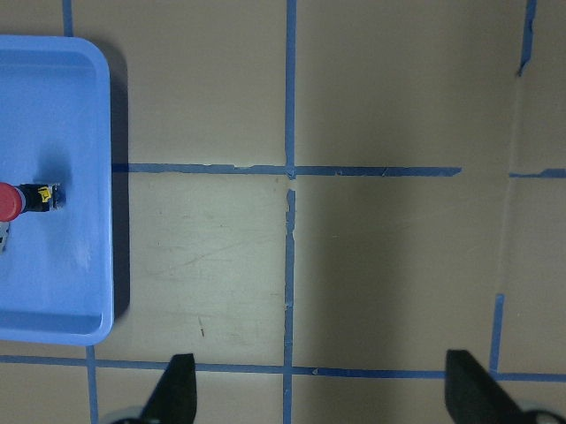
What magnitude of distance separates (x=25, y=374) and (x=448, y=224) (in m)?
0.54

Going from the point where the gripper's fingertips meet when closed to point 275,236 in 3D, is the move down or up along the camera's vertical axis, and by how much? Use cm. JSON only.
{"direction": "up", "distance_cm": 3.2}

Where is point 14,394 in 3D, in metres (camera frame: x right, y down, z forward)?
(-0.340, 0.227, 0.512)

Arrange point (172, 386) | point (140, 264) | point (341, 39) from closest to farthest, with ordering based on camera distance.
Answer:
1. point (172, 386)
2. point (341, 39)
3. point (140, 264)

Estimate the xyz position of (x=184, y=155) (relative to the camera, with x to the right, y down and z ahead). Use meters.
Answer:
(-0.112, -0.065, 0.454)

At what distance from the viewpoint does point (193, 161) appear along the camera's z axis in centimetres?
45.4

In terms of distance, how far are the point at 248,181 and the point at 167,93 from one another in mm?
128

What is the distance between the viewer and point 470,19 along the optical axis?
41.9cm

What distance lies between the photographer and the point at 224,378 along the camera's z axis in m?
0.50

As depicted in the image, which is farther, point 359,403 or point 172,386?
point 359,403

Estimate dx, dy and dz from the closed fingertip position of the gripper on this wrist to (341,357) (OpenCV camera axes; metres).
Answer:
(0.054, 0.113, 0.325)

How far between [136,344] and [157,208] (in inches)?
6.68

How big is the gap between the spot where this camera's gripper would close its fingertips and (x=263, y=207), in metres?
0.31

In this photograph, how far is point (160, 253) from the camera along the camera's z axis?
473 millimetres

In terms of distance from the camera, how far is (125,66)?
0.44 metres

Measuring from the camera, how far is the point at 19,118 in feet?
1.49

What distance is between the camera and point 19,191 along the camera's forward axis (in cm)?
40.0

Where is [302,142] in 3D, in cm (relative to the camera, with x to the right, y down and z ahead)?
(1.9, -7.7, 44.6)

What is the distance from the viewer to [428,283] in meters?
0.47

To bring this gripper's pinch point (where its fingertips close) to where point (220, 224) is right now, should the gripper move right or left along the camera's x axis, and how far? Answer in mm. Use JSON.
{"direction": "left", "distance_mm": 86}

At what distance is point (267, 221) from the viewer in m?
0.46

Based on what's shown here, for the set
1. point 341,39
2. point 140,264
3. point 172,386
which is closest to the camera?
point 172,386

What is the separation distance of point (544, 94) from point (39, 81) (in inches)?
21.24

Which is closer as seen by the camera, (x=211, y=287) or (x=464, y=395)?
(x=464, y=395)

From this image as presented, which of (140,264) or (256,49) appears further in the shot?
(140,264)

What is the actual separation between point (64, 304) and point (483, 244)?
1.604 feet

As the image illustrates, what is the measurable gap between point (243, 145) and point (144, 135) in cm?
11.0
